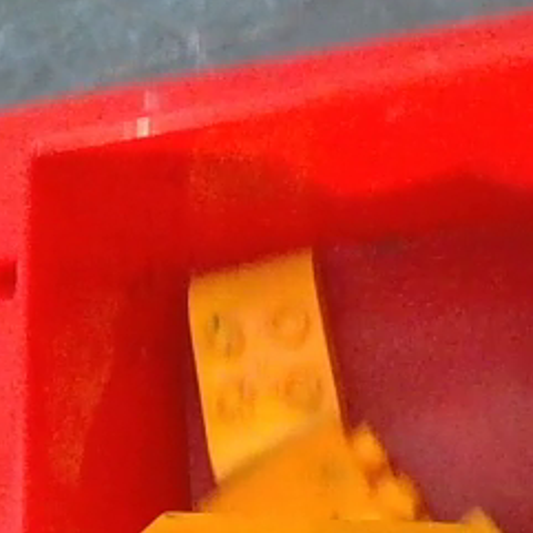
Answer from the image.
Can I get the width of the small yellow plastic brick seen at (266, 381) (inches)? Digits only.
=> 1.2
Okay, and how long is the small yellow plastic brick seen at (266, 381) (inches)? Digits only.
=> 1.8
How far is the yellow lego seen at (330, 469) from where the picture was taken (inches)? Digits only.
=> 7.4
